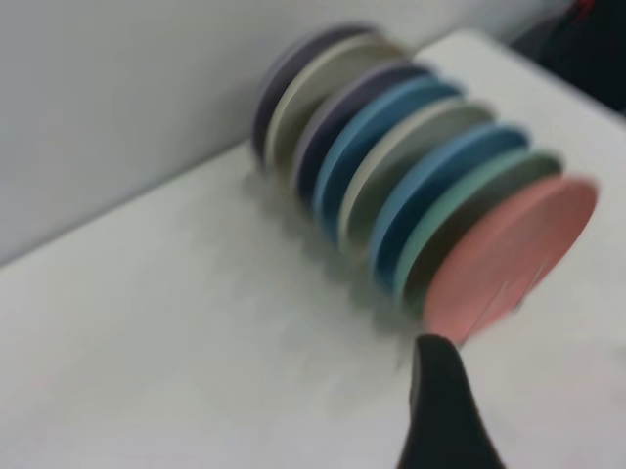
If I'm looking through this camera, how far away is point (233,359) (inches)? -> That's 21.7 in.
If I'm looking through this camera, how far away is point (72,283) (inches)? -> That's 23.0 in.
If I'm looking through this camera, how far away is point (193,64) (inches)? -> That's 23.0 in.
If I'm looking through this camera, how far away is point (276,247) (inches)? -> That's 24.8 in.
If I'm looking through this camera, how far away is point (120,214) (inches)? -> That's 25.2 in.
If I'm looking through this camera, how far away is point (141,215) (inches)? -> That's 25.3 in.
